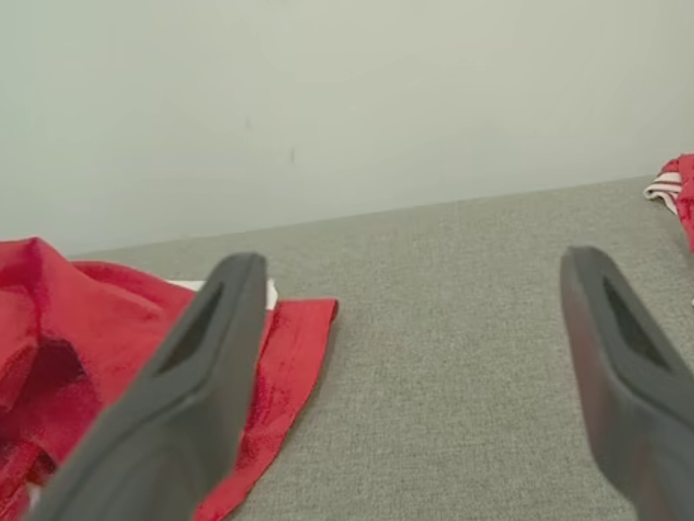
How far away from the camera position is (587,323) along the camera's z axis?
0.093 metres

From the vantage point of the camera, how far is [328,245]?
0.481m

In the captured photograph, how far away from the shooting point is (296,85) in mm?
636

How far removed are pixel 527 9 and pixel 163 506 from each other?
1.889 feet

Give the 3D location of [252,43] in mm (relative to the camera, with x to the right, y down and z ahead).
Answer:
(-77, -182, 621)

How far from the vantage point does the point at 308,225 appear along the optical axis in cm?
53.1

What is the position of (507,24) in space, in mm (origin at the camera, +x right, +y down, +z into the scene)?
(134, -195, 590)

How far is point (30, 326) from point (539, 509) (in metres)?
0.195

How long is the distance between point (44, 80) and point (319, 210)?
0.259m

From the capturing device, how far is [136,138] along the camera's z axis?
2.214 feet

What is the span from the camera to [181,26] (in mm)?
621

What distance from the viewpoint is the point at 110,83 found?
652mm

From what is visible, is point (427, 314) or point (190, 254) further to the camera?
point (190, 254)

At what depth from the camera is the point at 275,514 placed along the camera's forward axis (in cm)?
29.2

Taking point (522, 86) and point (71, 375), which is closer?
point (71, 375)

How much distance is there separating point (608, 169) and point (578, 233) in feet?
0.798

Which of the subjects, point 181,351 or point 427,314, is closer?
point 181,351

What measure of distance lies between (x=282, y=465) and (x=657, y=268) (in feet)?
0.703

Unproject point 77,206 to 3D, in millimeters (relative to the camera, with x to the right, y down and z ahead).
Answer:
(-244, -51, 715)

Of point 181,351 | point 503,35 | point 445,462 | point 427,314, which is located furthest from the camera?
point 503,35

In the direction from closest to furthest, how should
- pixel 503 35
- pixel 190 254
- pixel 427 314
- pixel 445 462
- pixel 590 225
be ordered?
pixel 445 462, pixel 427 314, pixel 590 225, pixel 190 254, pixel 503 35

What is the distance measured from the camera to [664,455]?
75 mm

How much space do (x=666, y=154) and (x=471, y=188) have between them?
0.177m
